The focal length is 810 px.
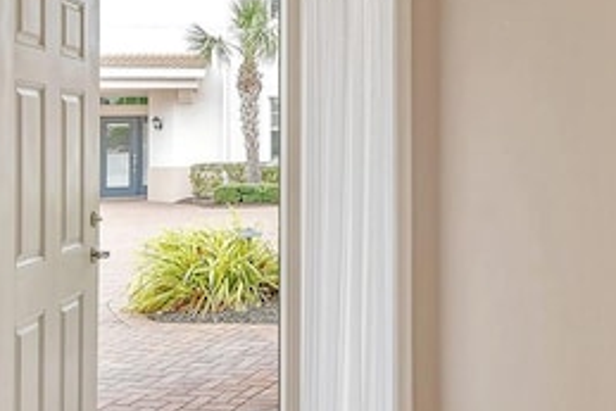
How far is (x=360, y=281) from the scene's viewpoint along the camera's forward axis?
3033 millimetres

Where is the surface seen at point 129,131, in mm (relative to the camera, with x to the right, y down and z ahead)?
(-2925, -1266, 13999)

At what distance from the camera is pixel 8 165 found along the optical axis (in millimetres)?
2700

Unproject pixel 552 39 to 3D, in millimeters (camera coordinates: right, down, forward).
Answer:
(763, -517, 2403)

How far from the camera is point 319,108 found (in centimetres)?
294

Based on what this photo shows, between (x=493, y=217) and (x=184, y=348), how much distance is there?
382 centimetres

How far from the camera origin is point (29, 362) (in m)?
2.92

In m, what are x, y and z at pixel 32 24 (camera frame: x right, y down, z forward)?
(-0.92, -0.62, 2.83)

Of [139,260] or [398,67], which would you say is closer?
[398,67]

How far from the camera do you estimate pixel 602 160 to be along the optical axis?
7.29 ft

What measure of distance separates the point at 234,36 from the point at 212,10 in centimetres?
55

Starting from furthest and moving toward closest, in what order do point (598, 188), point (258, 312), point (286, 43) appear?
point (258, 312) > point (286, 43) > point (598, 188)

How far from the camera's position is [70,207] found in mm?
3172

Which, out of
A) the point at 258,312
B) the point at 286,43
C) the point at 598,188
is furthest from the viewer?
the point at 258,312

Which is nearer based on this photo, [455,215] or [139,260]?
[455,215]

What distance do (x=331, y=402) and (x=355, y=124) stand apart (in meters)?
1.03

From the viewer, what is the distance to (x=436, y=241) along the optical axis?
309 centimetres

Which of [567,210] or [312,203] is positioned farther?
[312,203]

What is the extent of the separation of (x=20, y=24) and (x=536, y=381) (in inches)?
80.4

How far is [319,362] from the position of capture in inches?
118

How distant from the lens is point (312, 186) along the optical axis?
2.95 meters

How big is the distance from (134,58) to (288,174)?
8746mm

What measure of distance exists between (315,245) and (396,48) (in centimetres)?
79
